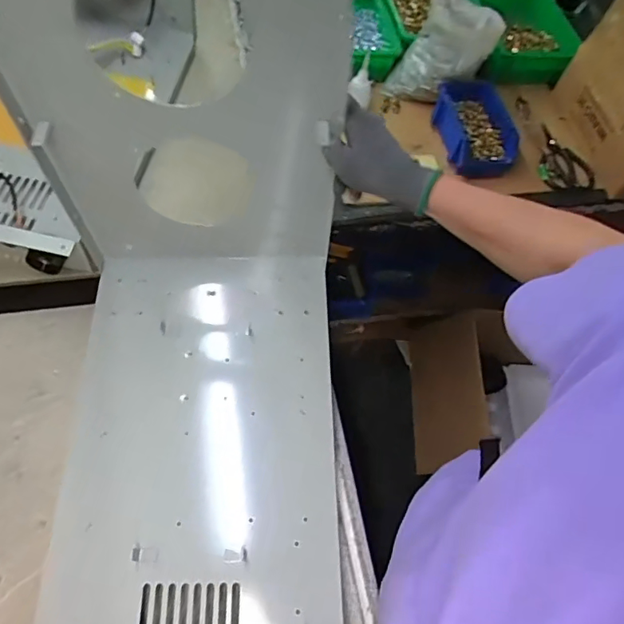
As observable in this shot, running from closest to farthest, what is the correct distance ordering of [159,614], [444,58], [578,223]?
[578,223]
[159,614]
[444,58]

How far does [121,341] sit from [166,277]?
0.108 metres

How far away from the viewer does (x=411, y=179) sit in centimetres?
51.9

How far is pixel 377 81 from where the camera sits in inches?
38.92

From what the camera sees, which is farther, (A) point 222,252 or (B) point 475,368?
(B) point 475,368

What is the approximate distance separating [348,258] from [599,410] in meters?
0.982

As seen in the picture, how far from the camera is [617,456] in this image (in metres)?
0.256

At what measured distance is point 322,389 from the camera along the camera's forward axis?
0.653 meters

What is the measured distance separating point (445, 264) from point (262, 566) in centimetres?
86.3

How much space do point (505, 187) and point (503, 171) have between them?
27 mm

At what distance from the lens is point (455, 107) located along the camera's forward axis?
0.936 metres

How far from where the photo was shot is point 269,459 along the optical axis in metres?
0.609

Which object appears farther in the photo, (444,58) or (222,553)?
(444,58)

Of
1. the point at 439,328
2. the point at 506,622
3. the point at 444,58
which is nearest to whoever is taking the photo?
the point at 506,622

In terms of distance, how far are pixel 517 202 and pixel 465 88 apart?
549 mm

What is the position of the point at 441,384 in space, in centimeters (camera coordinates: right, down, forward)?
(35.1, 19.6, 141.8)

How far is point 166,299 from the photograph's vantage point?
702 mm

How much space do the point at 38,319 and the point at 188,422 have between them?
0.267 meters

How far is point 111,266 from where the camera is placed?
712mm

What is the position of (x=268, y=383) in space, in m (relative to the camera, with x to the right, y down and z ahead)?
(-0.056, 0.091, 0.655)

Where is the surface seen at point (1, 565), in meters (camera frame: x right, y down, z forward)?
(-0.344, 0.281, 0.557)

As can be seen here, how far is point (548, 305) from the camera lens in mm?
397

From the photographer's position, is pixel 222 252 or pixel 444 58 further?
pixel 444 58
